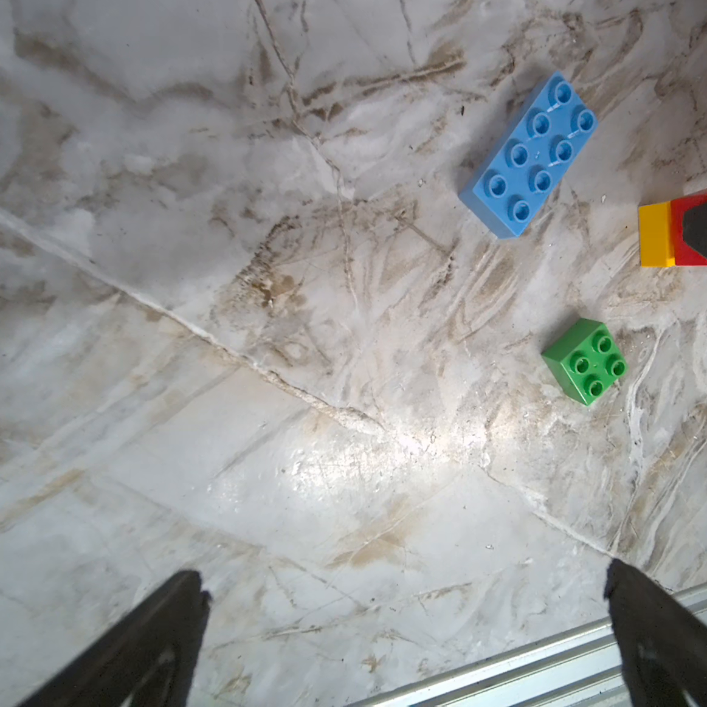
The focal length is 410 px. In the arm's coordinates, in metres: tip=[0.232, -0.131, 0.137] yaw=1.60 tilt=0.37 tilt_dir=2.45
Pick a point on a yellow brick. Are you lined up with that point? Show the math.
Yellow brick: pixel (657, 255)
Where the gripper would land: (345, 410)
Gap right in the image ≈ 0.171 m
Gap up in the image ≈ 0.075 m
Image right, in the arm's axes = (cos(yaw), sin(yaw)) = (cos(1.60), sin(1.60)) = (-0.029, 1.000)
Image up, in the arm's axes = (-sin(yaw), cos(yaw)) = (-1.000, -0.029)
Move = gap right · image right + gap up · image up = 0.171 · (-0.029, 1.000) + 0.075 · (-1.000, -0.029) = (-0.080, 0.169) m
New position = tip + move = (0.232, -0.131) + (-0.080, 0.169) = (0.152, 0.038) m
Length of the move = √((-0.080)² + 0.169²) = 0.187 m
Lined up (within 0.02 m)? 0.187 ≥ 0.02, so no
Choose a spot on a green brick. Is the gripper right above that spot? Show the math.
Green brick: pixel (584, 358)
Where the gripper would land: (345, 410)
Gap right in the image ≈ 0.123 m
Gap up in the image ≈ 0.024 m
Image right, in the arm's axes = (cos(yaw), sin(yaw)) = (cos(1.60), sin(1.60)) = (-0.029, 1.000)
Image up, in the arm's axes = (-sin(yaw), cos(yaw)) = (-1.000, -0.029)
Move = gap right · image right + gap up · image up = 0.123 · (-0.029, 1.000) + 0.024 · (-1.000, -0.029) = (-0.028, 0.122) m
New position = tip + move = (0.232, -0.131) + (-0.028, 0.122) = (0.204, -0.009) m
Length of the move = √((-0.028)² + 0.122²) = 0.125 m
Lined up (within 0.02 m)? 0.125 ≥ 0.02, so no
